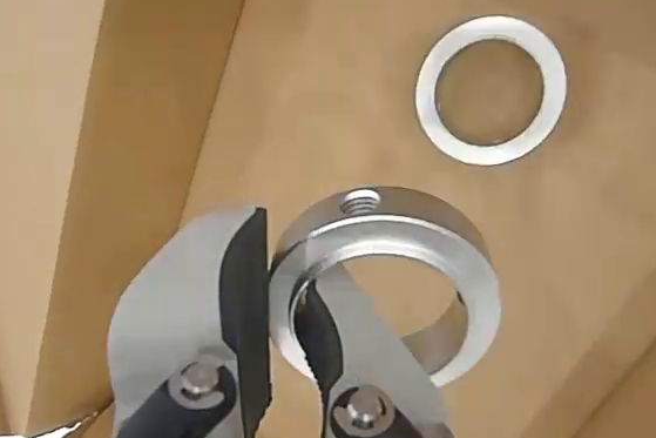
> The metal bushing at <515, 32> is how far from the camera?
0.181 metres or so.
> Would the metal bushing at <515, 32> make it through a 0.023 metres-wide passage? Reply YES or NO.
NO.
